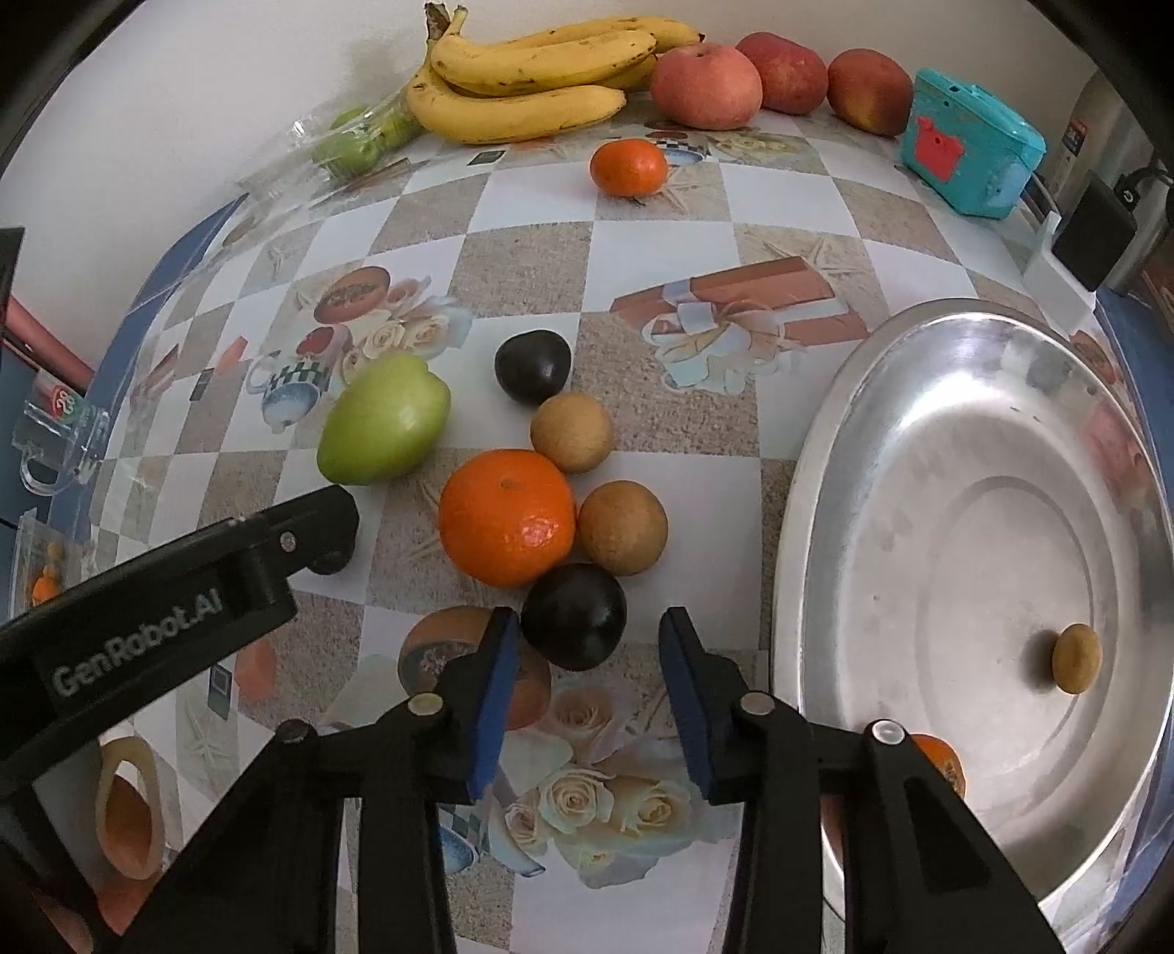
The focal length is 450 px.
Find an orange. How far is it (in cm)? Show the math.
Pixel: (507, 505)
Edges: (449, 556), (564, 477)
Apparent size = sqrt((564 - 449)^2 + (556 - 477)^2) = 140 px
Physical size: about 3.9 cm
Distance from the camera = focal length * physical size / apparent size = 450 * 3.9 / 140 = 12.5 cm
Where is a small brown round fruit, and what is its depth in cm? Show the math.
Pixel: (621, 514)
Edges: (583, 502), (662, 550)
Apparent size = sqrt((662 - 583)^2 + (550 - 502)^2) = 92 px
Physical size: about 2.5 cm
Distance from the camera = focal length * physical size / apparent size = 450 * 2.5 / 92 = 12.2 cm
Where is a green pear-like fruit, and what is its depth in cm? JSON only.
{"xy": [389, 419], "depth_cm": 13.3}
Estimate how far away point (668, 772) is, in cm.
11.5
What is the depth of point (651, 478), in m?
0.145
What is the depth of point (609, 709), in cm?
12.5
